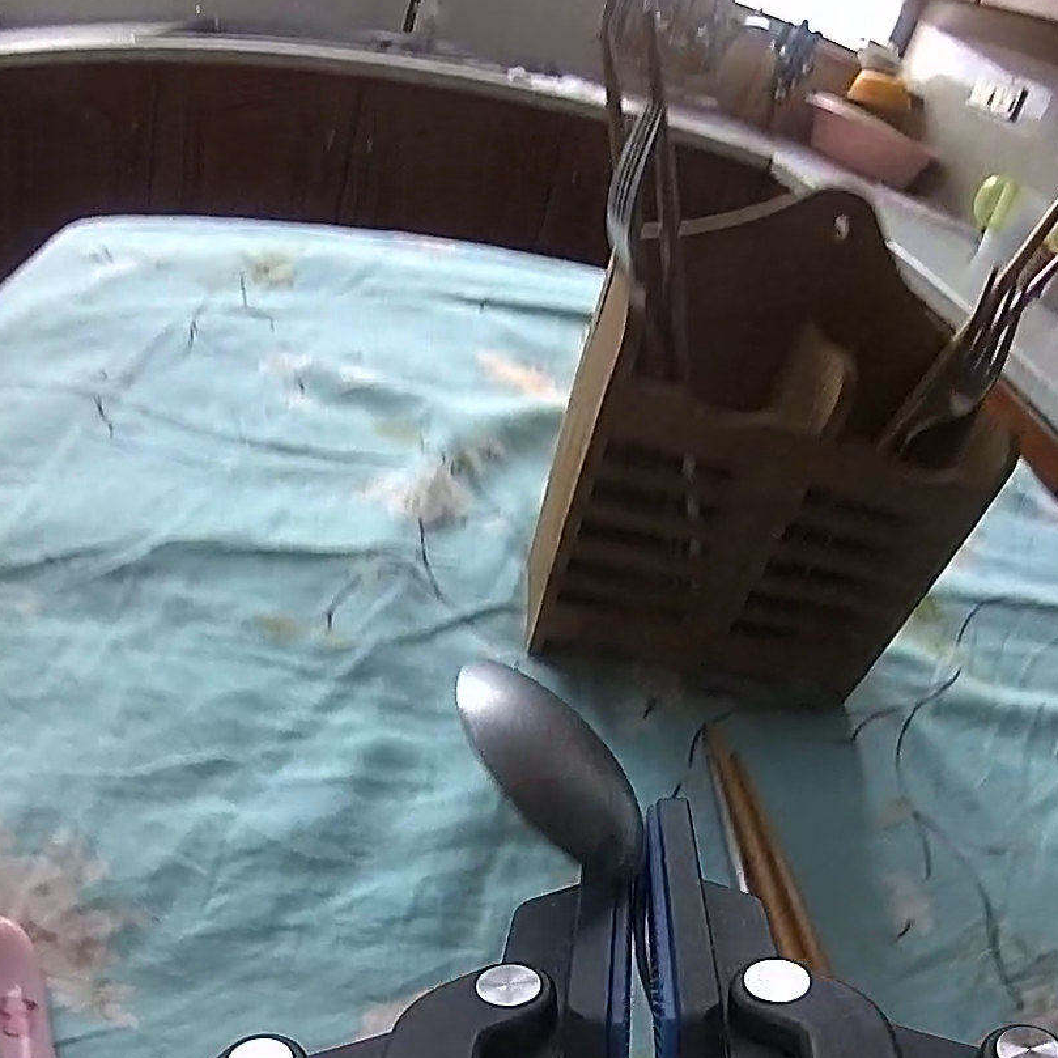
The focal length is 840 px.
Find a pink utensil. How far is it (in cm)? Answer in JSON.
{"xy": [22, 1037], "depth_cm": 15.0}
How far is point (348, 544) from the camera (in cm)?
33.0
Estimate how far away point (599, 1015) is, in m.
0.081
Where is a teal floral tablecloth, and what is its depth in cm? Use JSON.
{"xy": [126, 560], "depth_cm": 28.3}
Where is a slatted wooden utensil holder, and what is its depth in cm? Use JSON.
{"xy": [756, 521], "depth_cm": 27.8}
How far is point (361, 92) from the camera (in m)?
1.012
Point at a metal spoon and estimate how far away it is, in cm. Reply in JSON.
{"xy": [547, 757], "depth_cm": 9.9}
